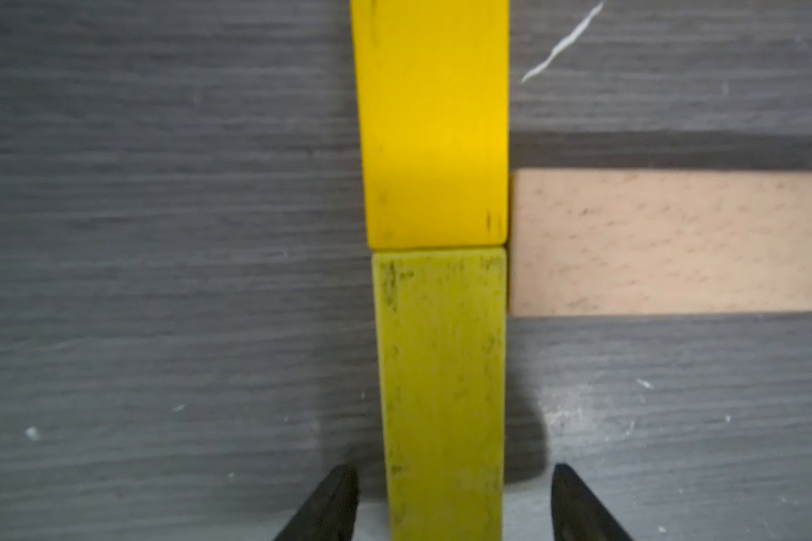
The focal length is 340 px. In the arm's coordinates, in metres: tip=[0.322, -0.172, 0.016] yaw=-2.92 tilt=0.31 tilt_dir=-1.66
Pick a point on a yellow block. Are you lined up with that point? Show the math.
Yellow block: pixel (430, 47)
Spot straight below the gripper: (444, 487)
Gap right in the image ≈ -0.004 m
Gap up in the image ≈ 0.095 m
Image right, in the arm's axes = (cos(yaw), sin(yaw)) = (cos(-2.92), sin(-2.92)) = (-0.976, -0.220)
Image up, in the arm's axes = (-sin(yaw), cos(yaw)) = (0.220, -0.976)
Move = gap right × image right + gap up × image up = -0.004 × (-0.976, -0.220) + 0.095 × (0.220, -0.976) = (0.025, -0.092) m
Goal = tip + move = (0.322, -0.172) + (0.025, -0.092) = (0.347, -0.264) m
Length of the move = √(0.025² + (-0.092)²) = 0.095 m
Lined up (within 0.02 m)? 0.095 ≥ 0.02, so no
